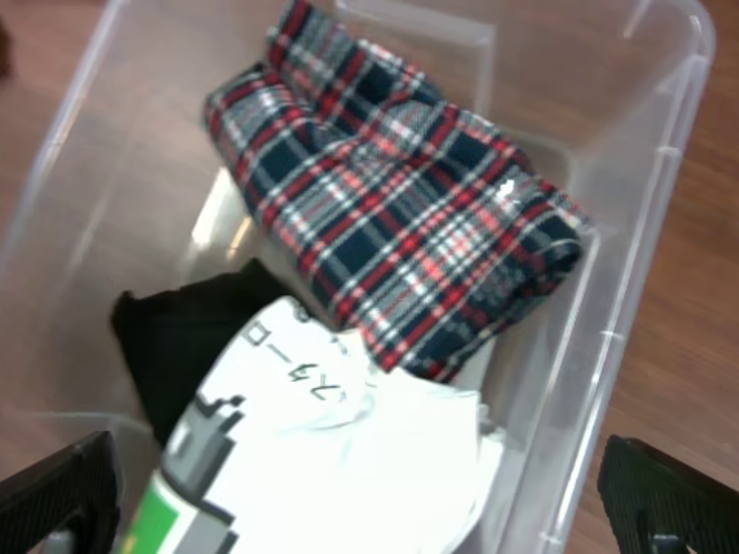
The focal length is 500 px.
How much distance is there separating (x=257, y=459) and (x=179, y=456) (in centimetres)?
3.8

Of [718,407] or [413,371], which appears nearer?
[413,371]

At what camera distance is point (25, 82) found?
0.402 metres

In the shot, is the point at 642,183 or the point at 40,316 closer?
the point at 642,183

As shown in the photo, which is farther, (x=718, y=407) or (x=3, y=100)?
(x=3, y=100)

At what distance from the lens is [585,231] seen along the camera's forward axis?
9.84 inches

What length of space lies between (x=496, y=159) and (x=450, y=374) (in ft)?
0.398

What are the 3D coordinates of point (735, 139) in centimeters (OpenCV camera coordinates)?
(24.8, -9.3, 33.3)

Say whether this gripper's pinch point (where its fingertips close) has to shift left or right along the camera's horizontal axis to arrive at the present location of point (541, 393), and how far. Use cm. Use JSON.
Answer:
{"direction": "right", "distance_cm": 8.2}

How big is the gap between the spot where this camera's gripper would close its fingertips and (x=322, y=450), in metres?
0.155

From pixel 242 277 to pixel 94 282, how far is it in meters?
0.084

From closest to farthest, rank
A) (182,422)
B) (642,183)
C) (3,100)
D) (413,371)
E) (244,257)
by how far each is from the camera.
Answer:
(642,183) → (182,422) → (413,371) → (244,257) → (3,100)

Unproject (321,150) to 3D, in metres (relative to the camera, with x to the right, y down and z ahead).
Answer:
(-0.028, -0.074, 0.291)

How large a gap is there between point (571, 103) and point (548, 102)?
14mm

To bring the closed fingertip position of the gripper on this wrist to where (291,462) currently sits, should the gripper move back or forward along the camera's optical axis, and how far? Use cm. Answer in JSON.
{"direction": "forward", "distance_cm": 14.1}

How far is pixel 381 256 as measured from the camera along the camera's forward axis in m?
0.278

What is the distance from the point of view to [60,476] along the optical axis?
76mm

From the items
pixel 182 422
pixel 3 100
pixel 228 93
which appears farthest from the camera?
pixel 3 100

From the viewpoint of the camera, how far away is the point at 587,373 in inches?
7.79

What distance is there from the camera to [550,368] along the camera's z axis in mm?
236

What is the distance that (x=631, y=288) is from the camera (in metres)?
0.196

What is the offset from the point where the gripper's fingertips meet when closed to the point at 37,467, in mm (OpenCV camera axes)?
(-51, -6, -19)

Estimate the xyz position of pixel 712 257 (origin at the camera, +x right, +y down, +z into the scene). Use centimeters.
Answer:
(22.3, -1.3, 32.2)

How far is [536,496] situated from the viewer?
203 mm

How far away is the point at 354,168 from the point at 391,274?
0.069 m

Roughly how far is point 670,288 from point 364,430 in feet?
0.721

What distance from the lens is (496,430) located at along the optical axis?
0.896ft
